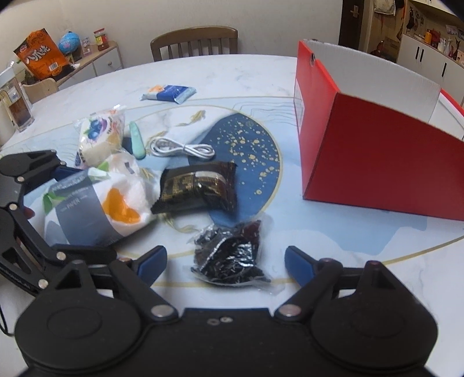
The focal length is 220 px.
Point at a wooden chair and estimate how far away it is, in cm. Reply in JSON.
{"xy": [194, 42], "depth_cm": 92.6}
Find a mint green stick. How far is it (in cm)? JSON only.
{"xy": [137, 139], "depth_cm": 25.5}
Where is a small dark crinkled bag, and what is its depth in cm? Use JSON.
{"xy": [232, 255], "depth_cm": 13.9}
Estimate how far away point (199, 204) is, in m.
0.18
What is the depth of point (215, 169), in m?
0.18
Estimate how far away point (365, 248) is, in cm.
15.8
